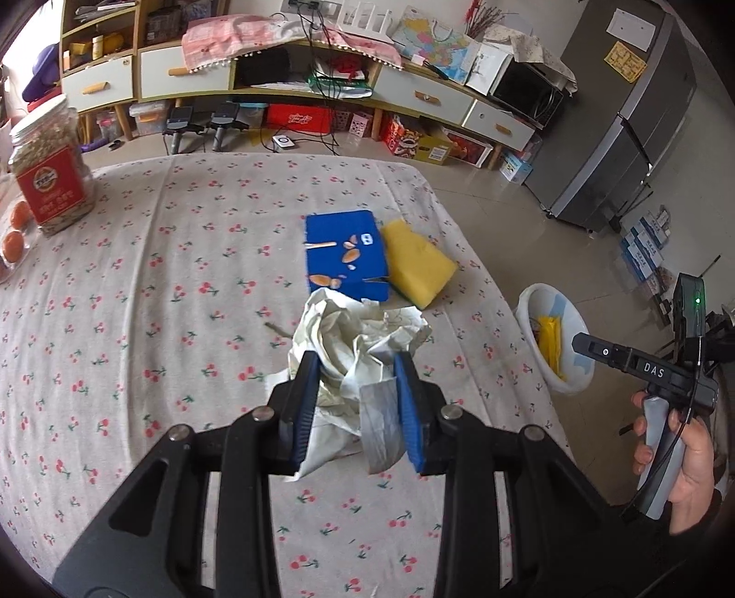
i need the depth for the spot at (266, 341)
=> 215 mm, roughly.
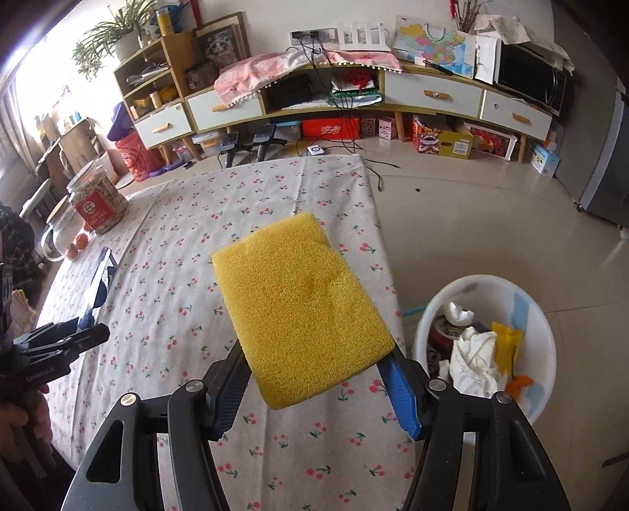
i need the depth for the spot at (299, 111)
=> 912 mm, roughly.
